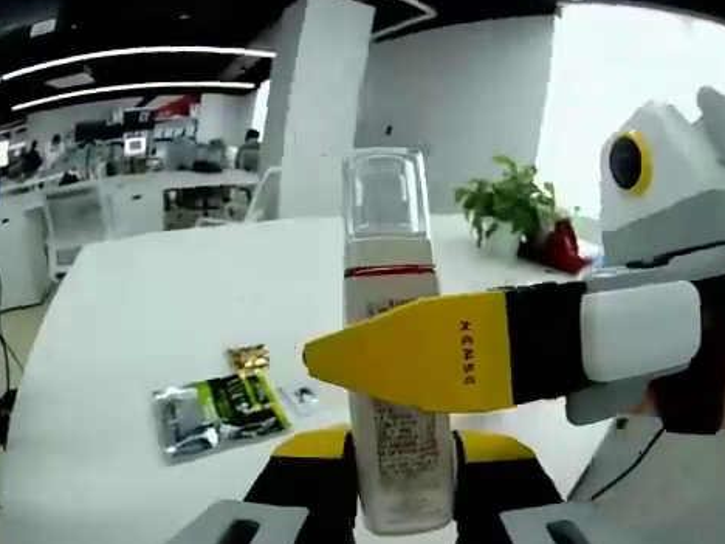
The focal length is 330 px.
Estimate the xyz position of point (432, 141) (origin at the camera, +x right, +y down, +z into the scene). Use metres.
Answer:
(0.672, -1.294, 3.018)

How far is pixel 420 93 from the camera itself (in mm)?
3025

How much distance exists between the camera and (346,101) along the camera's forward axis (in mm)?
2895

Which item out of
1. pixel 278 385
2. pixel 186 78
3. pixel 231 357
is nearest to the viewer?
pixel 278 385

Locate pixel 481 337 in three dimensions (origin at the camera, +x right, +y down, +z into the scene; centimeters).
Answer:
(2.4, 1.3, 6.4)

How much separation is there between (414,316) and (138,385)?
0.451 meters

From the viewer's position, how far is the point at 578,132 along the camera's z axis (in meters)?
1.925

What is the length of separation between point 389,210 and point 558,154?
266.6 centimetres

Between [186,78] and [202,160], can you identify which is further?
[186,78]

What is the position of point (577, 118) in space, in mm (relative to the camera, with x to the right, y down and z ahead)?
(1592, -1198, 1906)

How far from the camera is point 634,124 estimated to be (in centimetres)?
9.2

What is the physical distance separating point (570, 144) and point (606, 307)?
8.737 feet

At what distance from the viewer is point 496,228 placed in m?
1.054

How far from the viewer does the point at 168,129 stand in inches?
156.82

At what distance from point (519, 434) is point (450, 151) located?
294.9 centimetres

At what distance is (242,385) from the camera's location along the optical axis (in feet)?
1.295

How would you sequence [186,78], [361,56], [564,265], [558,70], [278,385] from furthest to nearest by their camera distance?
1. [186,78]
2. [361,56]
3. [558,70]
4. [564,265]
5. [278,385]

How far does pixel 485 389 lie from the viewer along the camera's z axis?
62 mm

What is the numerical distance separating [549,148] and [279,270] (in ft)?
7.758

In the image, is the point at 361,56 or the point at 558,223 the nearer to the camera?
the point at 558,223

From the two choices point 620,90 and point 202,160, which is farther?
point 202,160

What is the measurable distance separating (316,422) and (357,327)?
1.090 ft

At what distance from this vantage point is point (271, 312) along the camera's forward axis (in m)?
0.585
